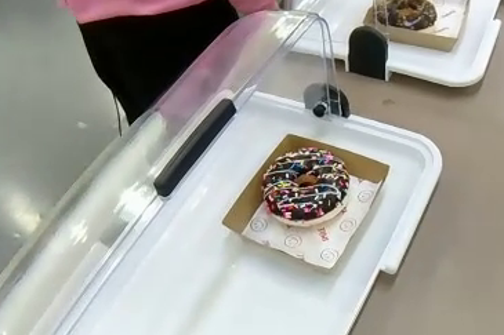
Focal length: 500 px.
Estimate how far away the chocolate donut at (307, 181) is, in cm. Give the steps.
Real span ≈ 9.0 cm
Edges: (263, 186), (348, 186)
Span in pixels = 348 − 263 = 85 px
Depth = focal length × real span / span in pixels = 500 × 9.0 / 85 = 52.9 cm
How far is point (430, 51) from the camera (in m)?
0.67
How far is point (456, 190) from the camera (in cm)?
54.4
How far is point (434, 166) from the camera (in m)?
0.53
